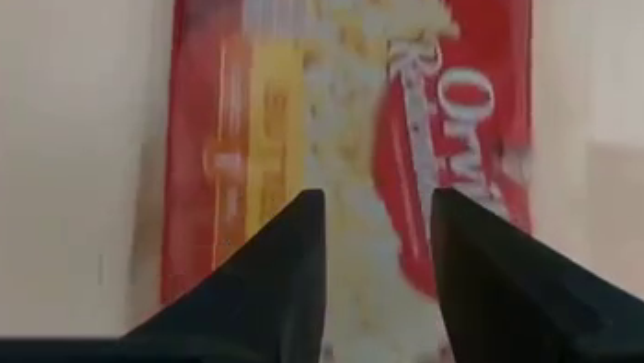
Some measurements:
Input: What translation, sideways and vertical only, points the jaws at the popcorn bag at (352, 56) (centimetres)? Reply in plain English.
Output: 0.4 centimetres to the left and 1.3 centimetres up to line up with the popcorn bag at (352, 56).
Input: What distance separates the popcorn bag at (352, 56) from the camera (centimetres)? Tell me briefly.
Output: Roughly 15.9 centimetres from the viewpoint.
